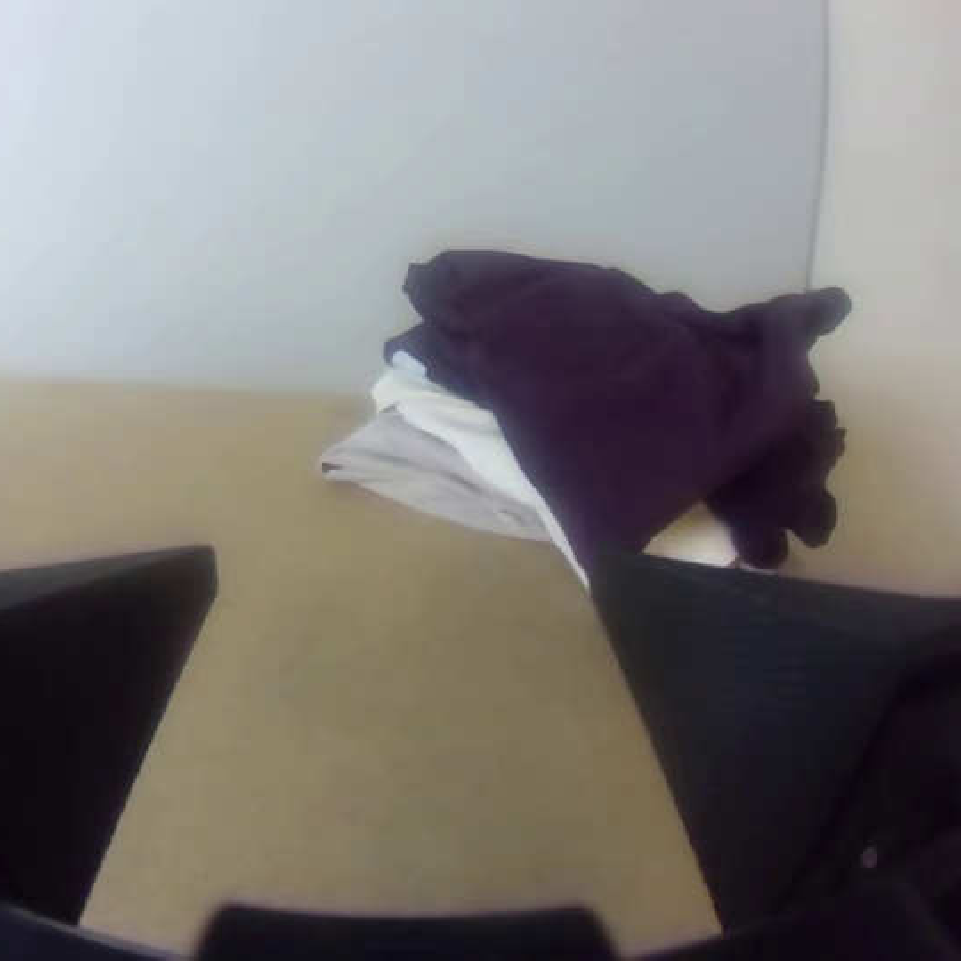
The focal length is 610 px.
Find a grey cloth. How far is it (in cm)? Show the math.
Location: (392, 458)
Edges: (429, 512), (453, 447)
Span in the image = sqrt((453 - 429)**2 + (512 - 447)**2) = 69 px
Real span ~ 4.4 cm
Distance = focal length * real span / span in the image = 610 * 4.4 / 69 = 38.9 cm
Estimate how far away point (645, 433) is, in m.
0.259
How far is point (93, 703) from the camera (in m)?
0.064
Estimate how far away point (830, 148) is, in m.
0.630
